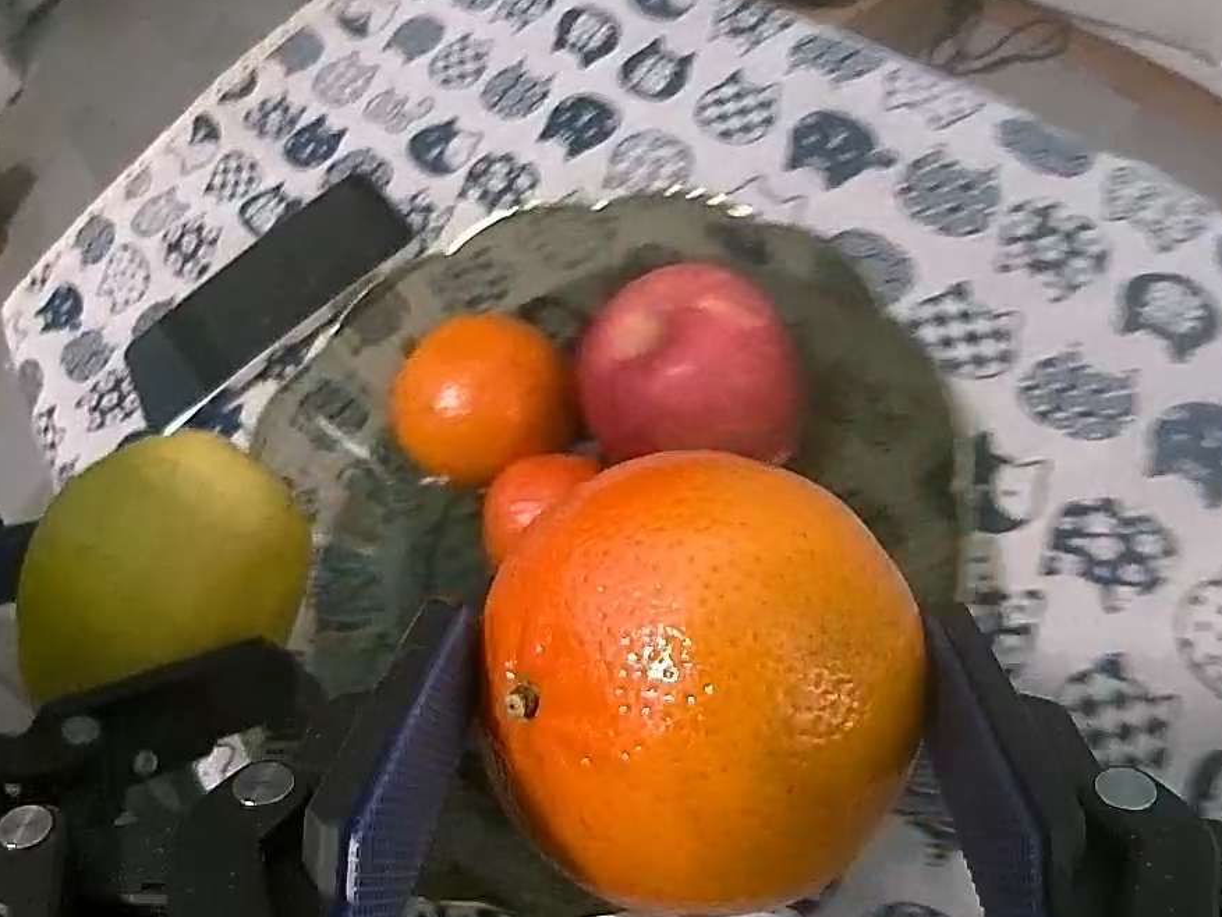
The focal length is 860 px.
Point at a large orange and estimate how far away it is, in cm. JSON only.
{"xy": [702, 648], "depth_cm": 9.3}
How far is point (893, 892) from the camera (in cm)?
20.4
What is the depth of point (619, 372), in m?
0.26
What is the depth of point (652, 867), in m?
0.09
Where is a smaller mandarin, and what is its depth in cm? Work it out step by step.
Pixel: (486, 390)
Opposite edges: (396, 434), (563, 360)
Size in pixels = √((563 - 396)² + (434 - 360)²) = 183 px
Real size ≈ 6.3 cm
Distance from the camera = focal length · real size / size in pixels = 860 · 6.3 / 183 = 29.6 cm
